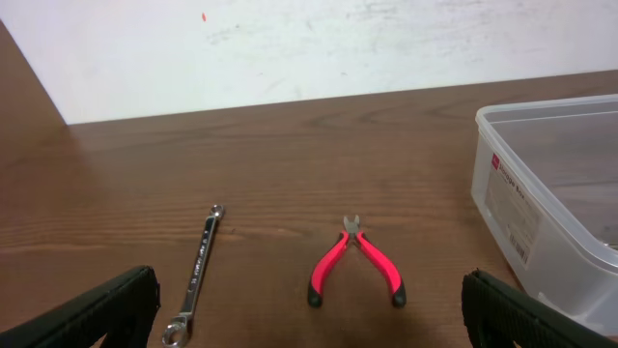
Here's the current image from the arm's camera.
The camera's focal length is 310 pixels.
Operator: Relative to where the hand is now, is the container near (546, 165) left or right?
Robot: right
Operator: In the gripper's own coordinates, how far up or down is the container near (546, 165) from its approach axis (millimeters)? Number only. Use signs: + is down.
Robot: 67
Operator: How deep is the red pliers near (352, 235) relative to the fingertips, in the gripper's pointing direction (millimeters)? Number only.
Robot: 181
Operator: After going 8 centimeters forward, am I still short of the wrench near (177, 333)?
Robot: Yes
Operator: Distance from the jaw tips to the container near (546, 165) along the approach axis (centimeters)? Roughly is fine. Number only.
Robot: 24
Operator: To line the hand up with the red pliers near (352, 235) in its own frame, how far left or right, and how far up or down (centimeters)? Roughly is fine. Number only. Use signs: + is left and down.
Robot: (-4, 12)
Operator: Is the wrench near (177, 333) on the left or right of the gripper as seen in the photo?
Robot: left
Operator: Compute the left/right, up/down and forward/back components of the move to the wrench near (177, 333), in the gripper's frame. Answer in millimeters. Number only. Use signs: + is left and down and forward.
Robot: (108, 153, 98)
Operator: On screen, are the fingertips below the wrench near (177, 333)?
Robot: No
